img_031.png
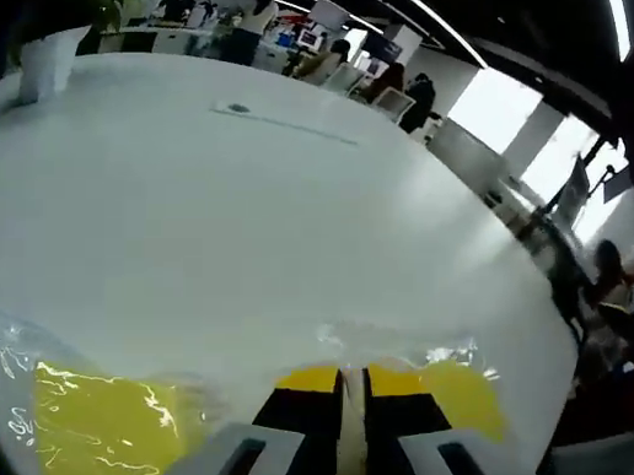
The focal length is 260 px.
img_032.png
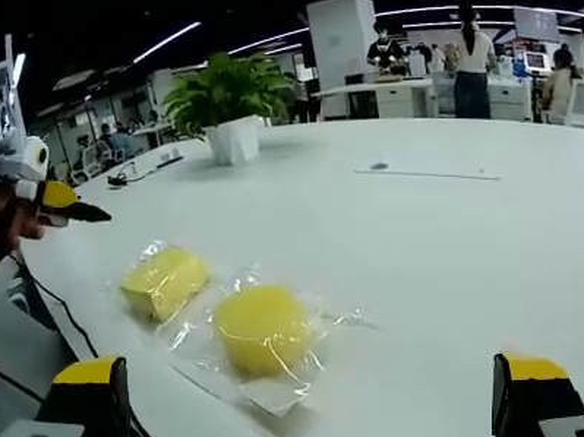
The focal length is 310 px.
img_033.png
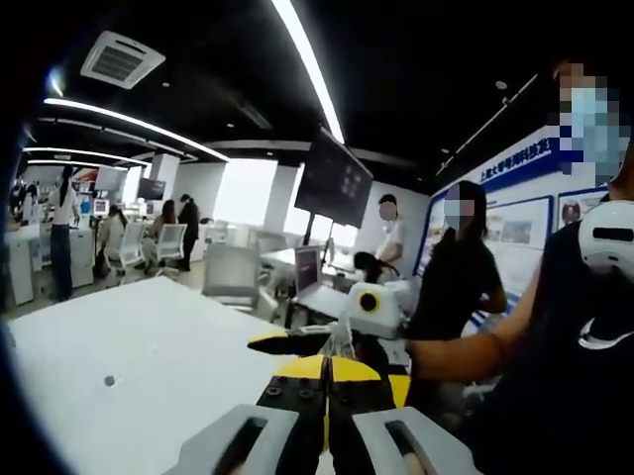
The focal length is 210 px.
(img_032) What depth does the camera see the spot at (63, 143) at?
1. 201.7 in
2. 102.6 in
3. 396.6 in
1
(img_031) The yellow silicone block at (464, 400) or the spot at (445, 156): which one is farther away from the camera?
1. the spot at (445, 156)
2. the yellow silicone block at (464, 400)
1
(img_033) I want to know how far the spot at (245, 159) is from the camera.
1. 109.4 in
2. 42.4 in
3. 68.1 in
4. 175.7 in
4
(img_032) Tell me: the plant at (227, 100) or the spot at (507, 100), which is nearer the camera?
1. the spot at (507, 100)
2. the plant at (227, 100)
2
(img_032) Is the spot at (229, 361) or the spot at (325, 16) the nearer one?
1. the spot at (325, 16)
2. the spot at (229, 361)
2
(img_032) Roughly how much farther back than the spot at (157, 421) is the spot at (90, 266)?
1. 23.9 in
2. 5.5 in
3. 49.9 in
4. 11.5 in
4
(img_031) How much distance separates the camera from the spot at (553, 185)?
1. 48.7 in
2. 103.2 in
2
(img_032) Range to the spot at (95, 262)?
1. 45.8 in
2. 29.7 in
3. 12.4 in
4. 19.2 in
4
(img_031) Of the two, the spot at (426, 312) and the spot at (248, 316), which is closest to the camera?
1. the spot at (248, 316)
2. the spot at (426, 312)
1
